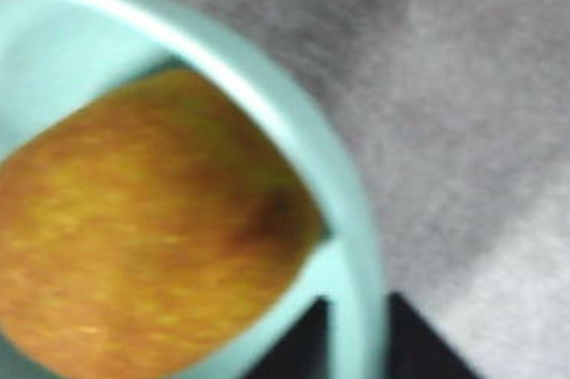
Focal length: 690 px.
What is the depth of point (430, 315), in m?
0.168
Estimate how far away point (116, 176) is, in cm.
11.8
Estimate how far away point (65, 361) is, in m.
0.127
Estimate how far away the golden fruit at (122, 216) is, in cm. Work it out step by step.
True size ≈ 5.1 cm
Edge pixels: (57, 121), (215, 349)
Size in pixels = √((215 − 57)² + (349 − 121)²) = 277 px
Depth = focal length × true size / size in pixels = 690 × 5.1 / 277 = 12.7 cm
